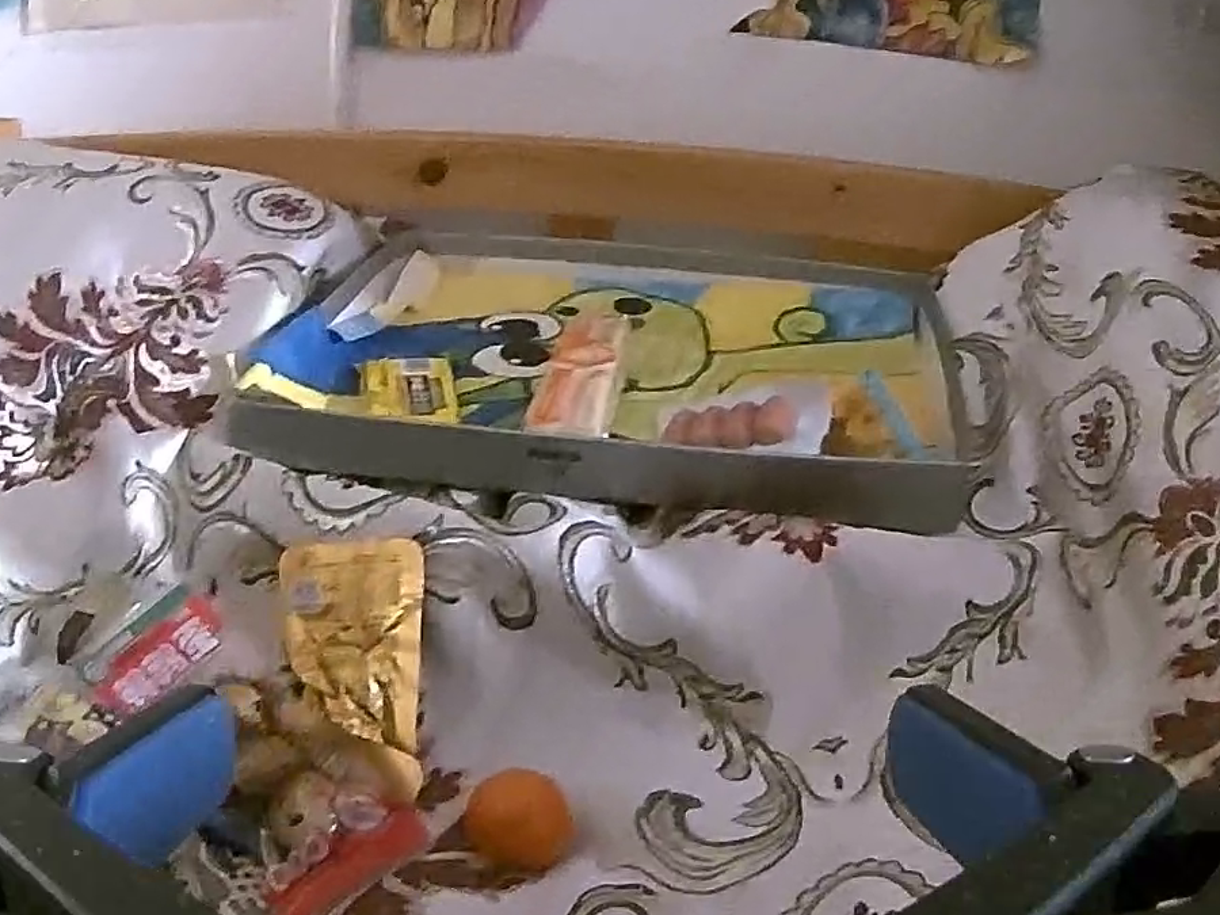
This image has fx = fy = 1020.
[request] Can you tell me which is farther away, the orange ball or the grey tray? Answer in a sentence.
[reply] From the camera's viewpoint, the farther of the orange ball and the grey tray is the grey tray.
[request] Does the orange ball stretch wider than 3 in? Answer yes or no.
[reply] no
